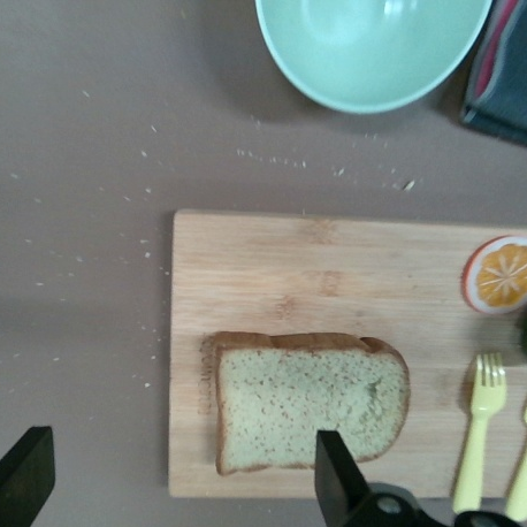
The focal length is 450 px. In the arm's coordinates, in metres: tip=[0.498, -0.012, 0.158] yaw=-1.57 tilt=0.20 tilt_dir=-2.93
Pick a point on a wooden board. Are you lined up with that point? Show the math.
Wooden board: pixel (330, 267)
Where the gripper would land: (190, 297)
Gap right in the image ≈ 0.096 m
Gap up in the image ≈ 0.020 m
Image right, in the arm's axes = (cos(yaw), sin(yaw)) = (cos(-1.57), sin(-1.57)) = (0.001, -1.000)
Image up, in the arm's axes = (-sin(yaw), cos(yaw)) = (1.000, 0.001)
Move = gap right × image right + gap up × image up = 0.096 × (0.001, -1.000) + 0.020 × (1.000, 0.001) = (0.020, -0.096) m
Goal = tip + move = (0.498, -0.012) + (0.020, -0.096) = (0.518, -0.108) m
Distance to move = √(0.020² + (-0.096)²) = 0.098 m
Lined up (within 0.02 m)? 0.098 ≥ 0.02, so no
